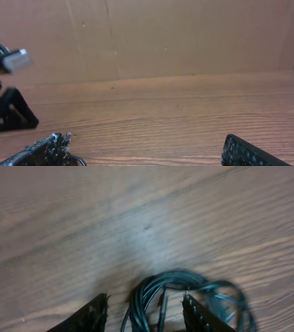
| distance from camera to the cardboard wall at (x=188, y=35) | 22.3 in. |
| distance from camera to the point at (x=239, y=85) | 20.0 in. |
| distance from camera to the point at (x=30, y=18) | 23.0 in. |
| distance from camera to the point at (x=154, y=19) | 21.8 in. |
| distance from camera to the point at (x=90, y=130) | 15.2 in. |
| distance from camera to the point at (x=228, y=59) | 23.2 in. |
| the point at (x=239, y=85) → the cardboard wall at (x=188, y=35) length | 9.4 in. |
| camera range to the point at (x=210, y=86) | 20.5 in. |
